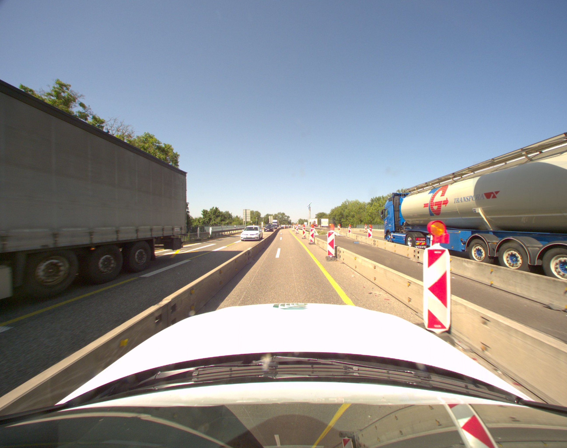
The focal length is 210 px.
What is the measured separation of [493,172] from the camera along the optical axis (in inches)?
289

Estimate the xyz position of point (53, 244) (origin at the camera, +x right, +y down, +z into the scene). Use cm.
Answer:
(-480, 43, 434)

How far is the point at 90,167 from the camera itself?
5.21m

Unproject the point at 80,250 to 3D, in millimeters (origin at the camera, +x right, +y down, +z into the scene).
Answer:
(-4896, 655, 5012)

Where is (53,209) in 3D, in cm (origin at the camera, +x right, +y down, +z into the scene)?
(-485, -27, 440)

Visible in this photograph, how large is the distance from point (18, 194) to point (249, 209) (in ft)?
220

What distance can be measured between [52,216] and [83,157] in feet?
5.22

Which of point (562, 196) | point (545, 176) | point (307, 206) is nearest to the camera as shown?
point (562, 196)

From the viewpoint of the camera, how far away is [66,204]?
461cm

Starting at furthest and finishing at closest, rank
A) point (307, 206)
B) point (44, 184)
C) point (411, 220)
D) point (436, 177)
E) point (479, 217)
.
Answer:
point (307, 206)
point (411, 220)
point (436, 177)
point (479, 217)
point (44, 184)

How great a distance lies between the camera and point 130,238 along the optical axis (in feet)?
21.3

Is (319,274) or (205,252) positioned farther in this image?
(205,252)

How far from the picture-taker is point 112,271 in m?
6.13

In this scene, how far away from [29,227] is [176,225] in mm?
5281

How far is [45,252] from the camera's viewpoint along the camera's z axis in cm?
473

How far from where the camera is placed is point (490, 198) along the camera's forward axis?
716cm

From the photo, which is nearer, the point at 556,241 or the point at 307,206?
the point at 556,241

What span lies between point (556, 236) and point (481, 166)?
3.46 m

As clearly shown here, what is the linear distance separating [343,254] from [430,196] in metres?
6.29

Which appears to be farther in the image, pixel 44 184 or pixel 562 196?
pixel 562 196

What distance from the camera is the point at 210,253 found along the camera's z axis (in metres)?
11.3

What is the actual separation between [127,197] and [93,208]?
1170 mm

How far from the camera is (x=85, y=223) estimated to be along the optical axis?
5.06 m
